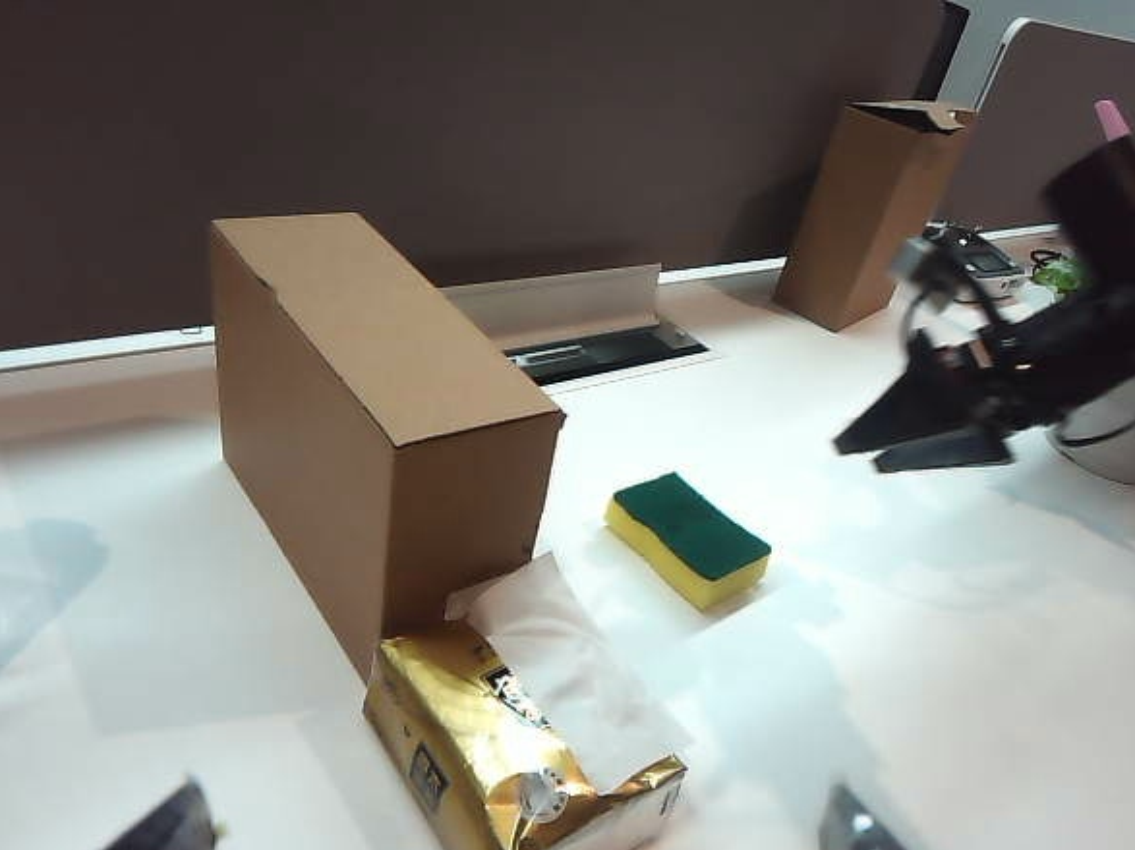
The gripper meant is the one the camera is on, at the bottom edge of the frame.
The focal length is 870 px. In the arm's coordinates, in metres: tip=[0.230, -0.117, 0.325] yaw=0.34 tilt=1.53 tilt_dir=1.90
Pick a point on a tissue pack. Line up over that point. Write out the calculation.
Tissue pack: pixel (507, 796)
Going straight down, the gripper lands: below the image
Offset right in the image ≈ 0.005 m
Offset up in the image ≈ 0.189 m
Image right, in the arm's axes = (cos(yaw), sin(yaw)) = (cos(0.34), sin(0.34)) = (0.943, 0.333)
Image up, in the arm's axes = (-sin(yaw), cos(yaw)) = (-0.333, 0.943)
Move = offset right · image right + offset up · image up = 0.005 · (0.943, 0.333) + 0.189 · (-0.333, 0.943) = (-0.058, 0.180) m
New position = tip + move = (0.230, -0.117) + (-0.058, 0.180) = (0.172, 0.063) m
Distance to move = √((-0.058)² + 0.180²) = 0.189 m
Already lined up (within 0.02 m)? 0.189 ≥ 0.02, so no
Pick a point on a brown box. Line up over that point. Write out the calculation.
Brown box: pixel (385, 443)
Going straight down, the gripper lands: below the image
Offset right in the image ≈ -0.068 m
Offset up in the image ≈ 0.269 m
Image right, in the arm's axes = (cos(yaw), sin(yaw)) = (cos(0.34), sin(0.34)) = (0.943, 0.333)
Image up, in the arm's axes = (-sin(yaw), cos(yaw)) = (-0.333, 0.943)
Move = offset right · image right + offset up · image up = -0.068 · (0.943, 0.333) + 0.269 · (-0.333, 0.943) = (-0.154, 0.231) m
New position = tip + move = (0.230, -0.117) + (-0.154, 0.231) = (0.076, 0.114) m
Distance to move = √((-0.154)² + 0.231²) = 0.278 m
Already lined up (within 0.02 m)? 0.278 ≥ 0.02, so no
